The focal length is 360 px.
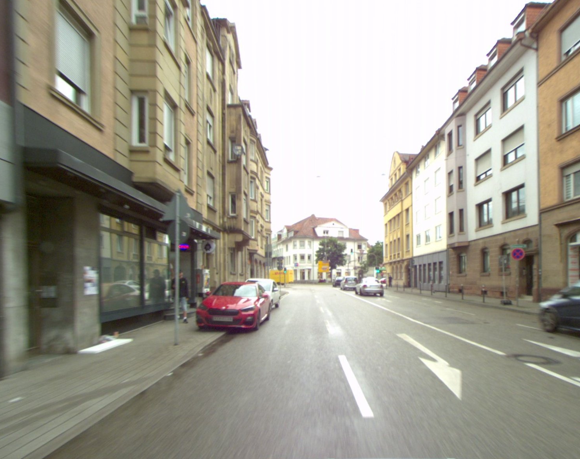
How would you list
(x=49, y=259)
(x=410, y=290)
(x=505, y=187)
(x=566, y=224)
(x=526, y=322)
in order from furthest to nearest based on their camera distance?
(x=410, y=290)
(x=505, y=187)
(x=566, y=224)
(x=526, y=322)
(x=49, y=259)

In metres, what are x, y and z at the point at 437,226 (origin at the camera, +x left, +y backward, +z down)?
(-14.10, -32.46, -0.22)

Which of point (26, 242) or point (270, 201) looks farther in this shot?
point (270, 201)

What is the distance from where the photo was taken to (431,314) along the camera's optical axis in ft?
45.5

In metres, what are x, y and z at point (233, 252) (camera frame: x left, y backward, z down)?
(3.40, -23.38, 1.58)

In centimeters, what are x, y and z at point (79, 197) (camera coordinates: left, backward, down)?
(425, -813, -58)

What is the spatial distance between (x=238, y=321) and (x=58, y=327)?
4059 mm

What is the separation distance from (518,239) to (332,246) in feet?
186

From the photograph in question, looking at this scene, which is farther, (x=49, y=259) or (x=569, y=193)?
(x=569, y=193)

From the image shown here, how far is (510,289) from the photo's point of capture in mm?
19630

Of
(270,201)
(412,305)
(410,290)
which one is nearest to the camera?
(412,305)

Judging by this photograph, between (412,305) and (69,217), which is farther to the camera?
(412,305)

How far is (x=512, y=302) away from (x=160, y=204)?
17007 millimetres

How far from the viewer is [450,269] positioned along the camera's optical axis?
95.3 ft

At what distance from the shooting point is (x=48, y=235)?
304 inches

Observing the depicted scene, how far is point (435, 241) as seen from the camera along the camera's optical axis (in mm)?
32617

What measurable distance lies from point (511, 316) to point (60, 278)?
1490 centimetres

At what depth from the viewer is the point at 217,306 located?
1033 cm

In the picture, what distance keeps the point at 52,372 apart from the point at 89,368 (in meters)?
0.57

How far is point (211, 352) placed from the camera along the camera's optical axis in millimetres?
8176

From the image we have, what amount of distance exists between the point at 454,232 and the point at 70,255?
86.3 feet

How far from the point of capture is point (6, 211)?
5916mm

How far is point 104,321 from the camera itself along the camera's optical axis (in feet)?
28.2
